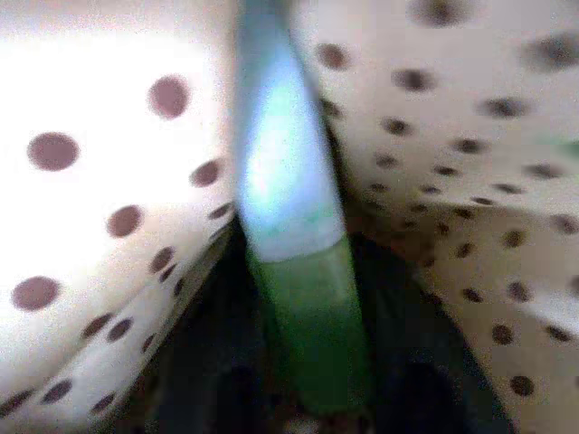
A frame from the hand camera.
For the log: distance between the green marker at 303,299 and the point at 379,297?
1.4 cm
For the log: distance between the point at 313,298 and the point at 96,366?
4.1 cm
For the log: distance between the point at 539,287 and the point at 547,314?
0.5 cm
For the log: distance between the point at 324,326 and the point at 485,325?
3.4 cm
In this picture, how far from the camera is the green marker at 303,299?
6.5 cm
